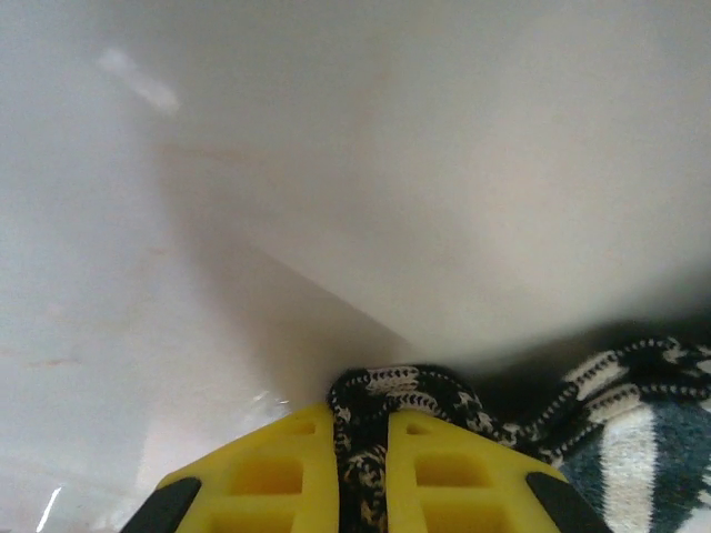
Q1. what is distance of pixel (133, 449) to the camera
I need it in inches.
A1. 4.3in.

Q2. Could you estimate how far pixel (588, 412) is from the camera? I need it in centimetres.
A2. 8.9cm.

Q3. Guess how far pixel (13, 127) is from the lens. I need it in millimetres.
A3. 53mm.

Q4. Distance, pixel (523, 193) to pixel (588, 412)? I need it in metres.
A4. 0.054m.

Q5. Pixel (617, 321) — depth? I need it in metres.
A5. 0.083m.

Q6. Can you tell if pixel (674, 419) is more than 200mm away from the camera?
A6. No.

